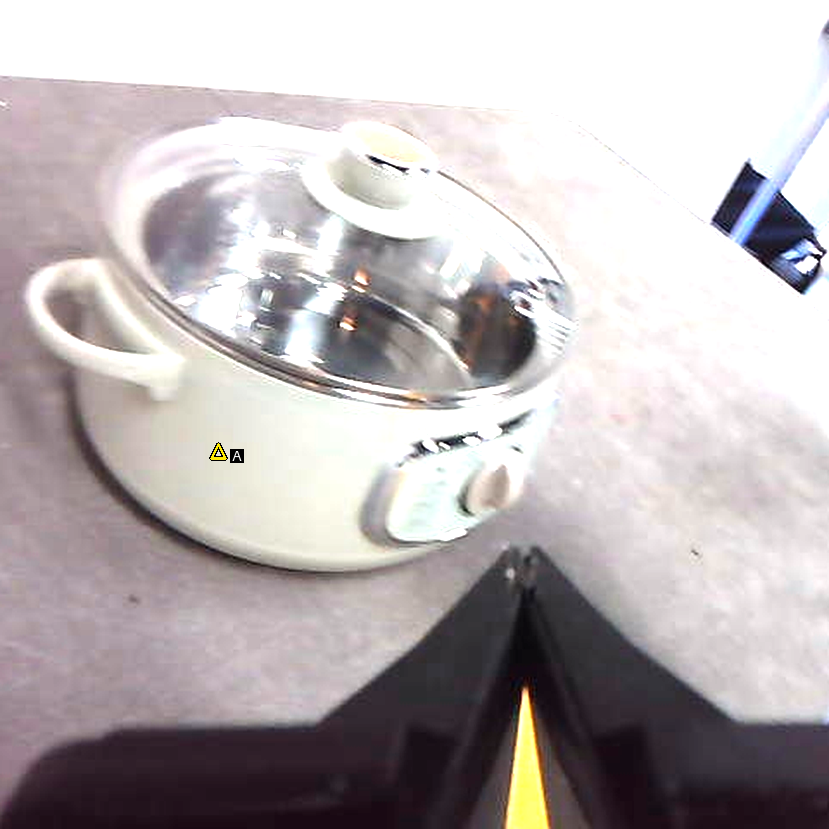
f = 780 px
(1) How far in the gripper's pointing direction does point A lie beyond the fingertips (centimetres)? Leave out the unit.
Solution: 20.6
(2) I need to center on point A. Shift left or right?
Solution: left
